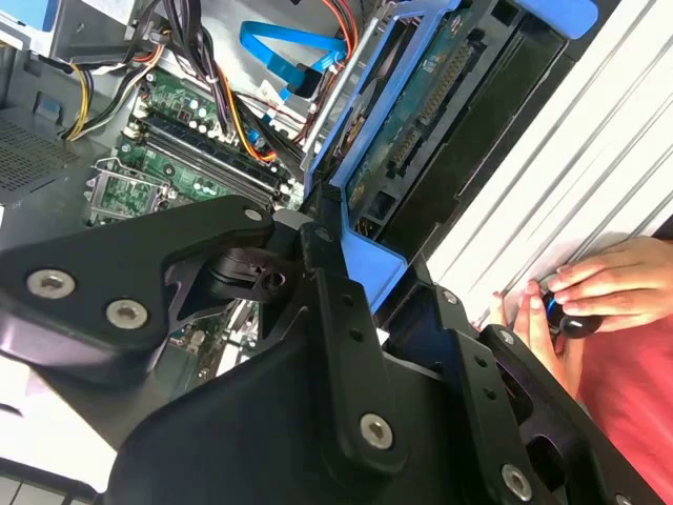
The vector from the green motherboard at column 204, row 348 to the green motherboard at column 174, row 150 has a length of 220 millimetres.
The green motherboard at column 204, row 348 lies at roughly 471 millimetres from the camera.
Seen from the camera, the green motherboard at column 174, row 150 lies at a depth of 394 millimetres.
